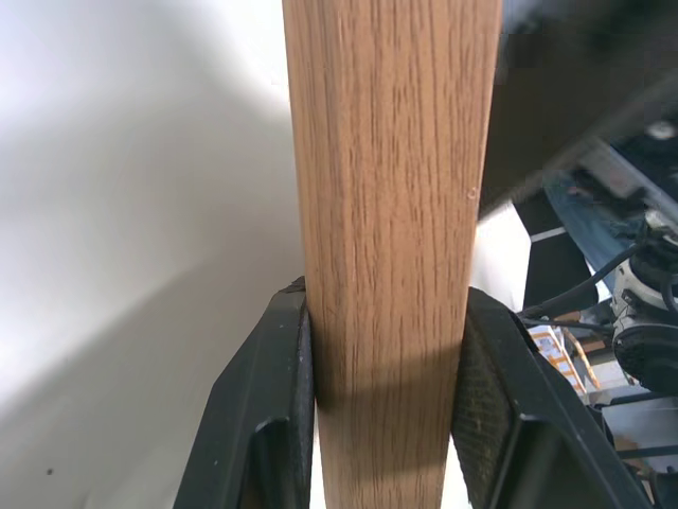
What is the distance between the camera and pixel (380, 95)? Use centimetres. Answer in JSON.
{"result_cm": 6.0}
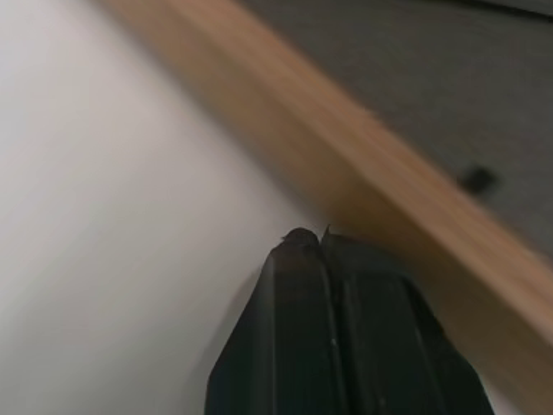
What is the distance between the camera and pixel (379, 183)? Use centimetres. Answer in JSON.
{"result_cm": 8.8}
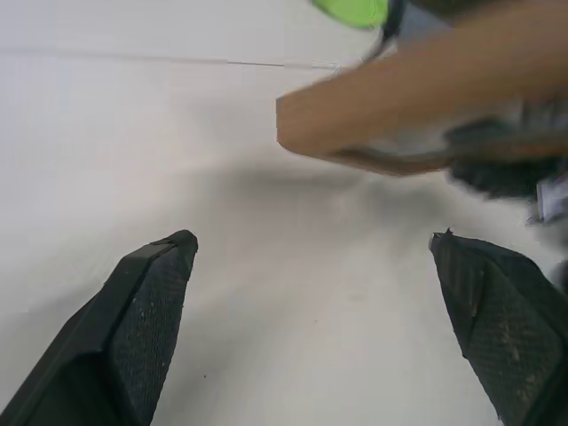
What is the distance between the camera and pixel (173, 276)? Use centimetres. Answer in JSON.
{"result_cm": 8.7}
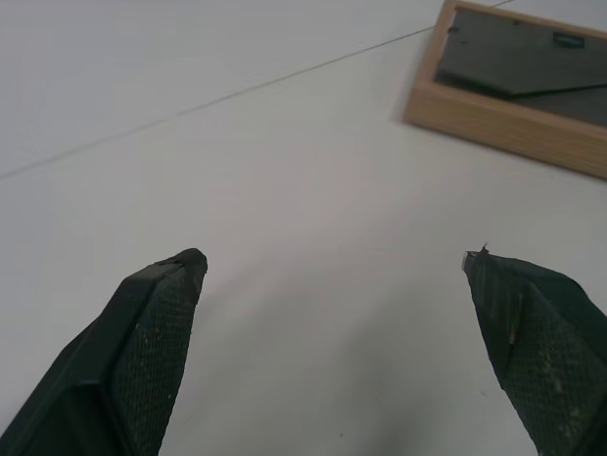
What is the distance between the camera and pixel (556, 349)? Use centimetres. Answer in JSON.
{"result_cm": 6.5}
